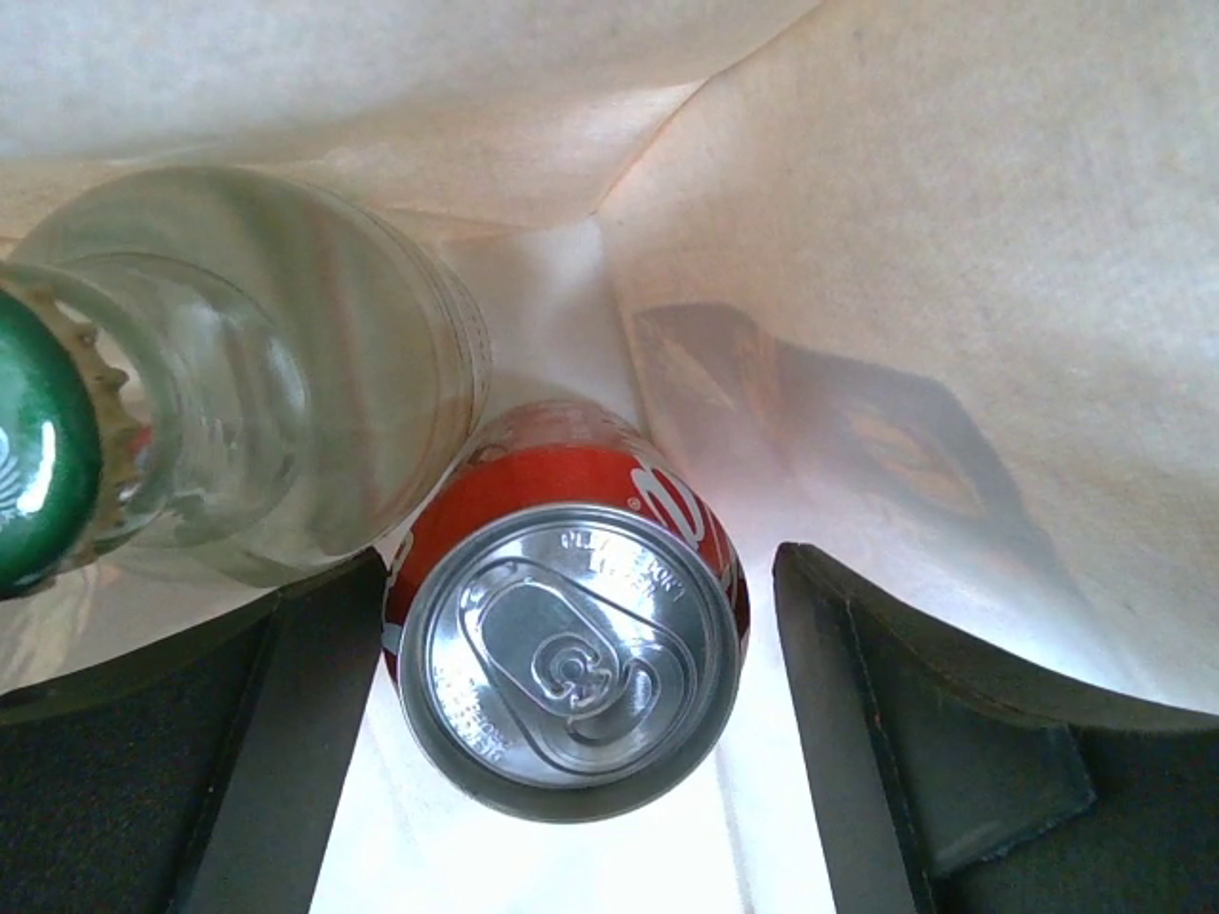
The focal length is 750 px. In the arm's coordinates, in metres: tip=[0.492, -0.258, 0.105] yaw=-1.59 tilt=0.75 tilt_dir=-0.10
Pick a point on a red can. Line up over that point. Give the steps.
Red can: pixel (566, 659)
Where the gripper would land: (580, 559)
Gap right in the picture ≈ -0.004 m
Gap up in the picture ≈ -0.005 m
Picture right, in the arm's axes = (cos(yaw), sin(yaw)) = (cos(-1.59), sin(-1.59)) = (-0.019, -1.000)
Picture up, in the arm's axes = (-sin(yaw), cos(yaw)) = (1.000, -0.019)
Move = gap right × picture right + gap up × picture up = -0.004 × (-0.019, -1.000) + (-0.005) × (1.000, -0.019) = (-0.005, 0.004) m
Target = tip + move = (0.492, -0.258) + (-0.005, 0.004) = (0.487, -0.254) m
Distance to move = √((-0.005)² + 0.004²) = 0.006 m
Lined up before moving (within 0.02 m)? 0.006 < 0.02, so yes
